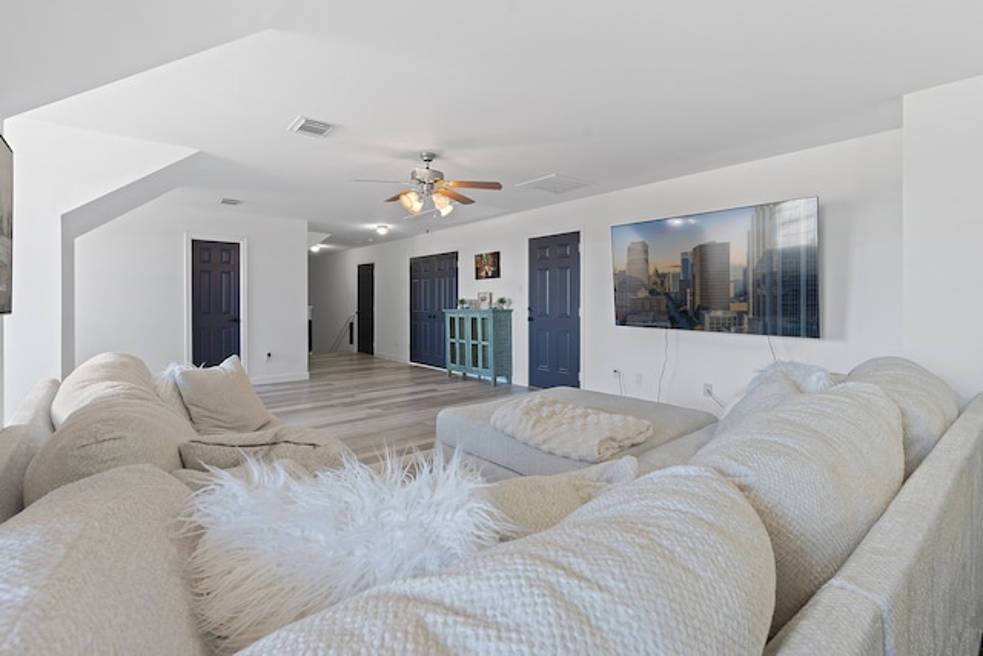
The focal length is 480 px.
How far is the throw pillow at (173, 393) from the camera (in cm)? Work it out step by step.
Opposite edges: (174, 362), (186, 422)
Physical span ≈ 29.3 cm
Span in the image = √((186 - 174)² + (422 - 362)²) = 61 px
Distance from the camera = focal length · physical span / span in the image = 480 · 29.3 / 61 = 230.6 cm
